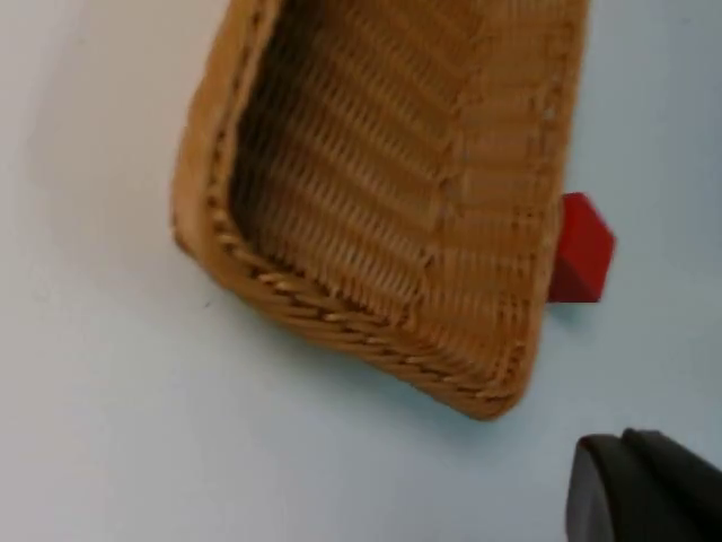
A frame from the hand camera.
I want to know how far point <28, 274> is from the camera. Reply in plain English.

Estimated at 0.244 meters.

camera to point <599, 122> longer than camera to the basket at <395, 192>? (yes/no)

yes

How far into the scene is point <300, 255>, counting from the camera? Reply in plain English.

Around 0.314 meters.

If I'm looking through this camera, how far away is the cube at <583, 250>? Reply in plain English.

The depth is 0.416 meters.

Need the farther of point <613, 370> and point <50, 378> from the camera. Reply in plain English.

The more distant is point <613, 370>.

